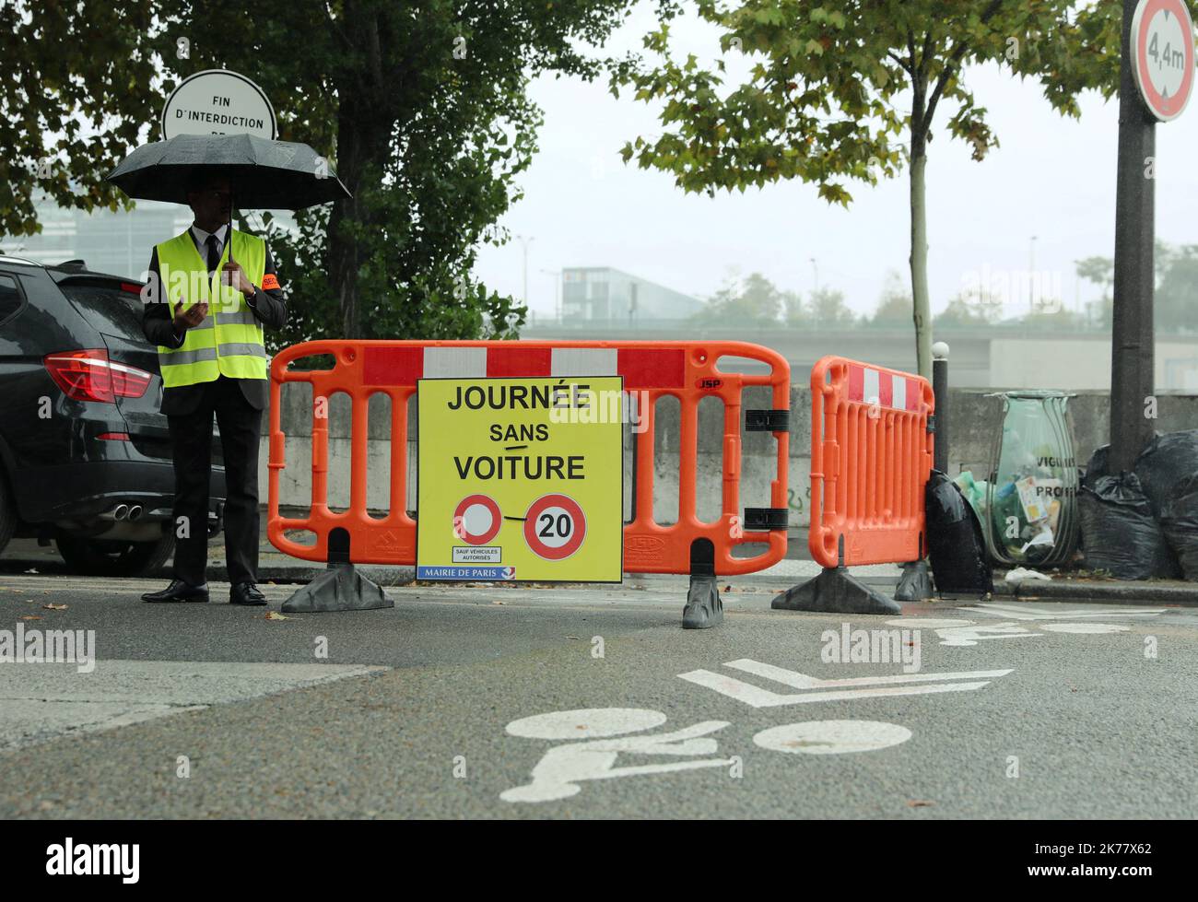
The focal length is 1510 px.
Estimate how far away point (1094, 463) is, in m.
10.516
